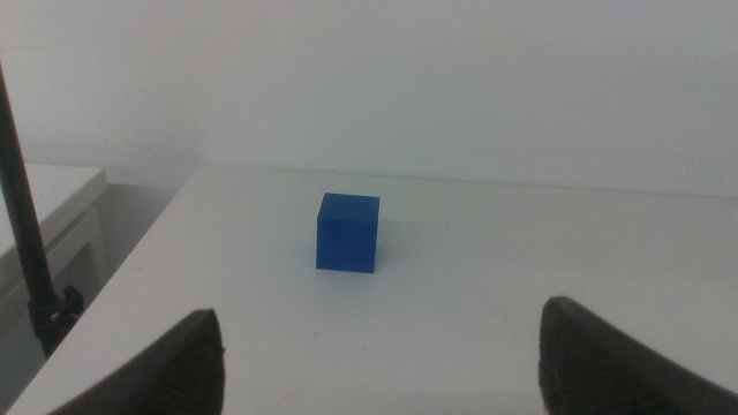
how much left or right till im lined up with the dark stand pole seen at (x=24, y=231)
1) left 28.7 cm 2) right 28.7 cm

1

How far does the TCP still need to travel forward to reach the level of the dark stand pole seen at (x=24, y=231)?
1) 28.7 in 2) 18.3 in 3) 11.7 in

3

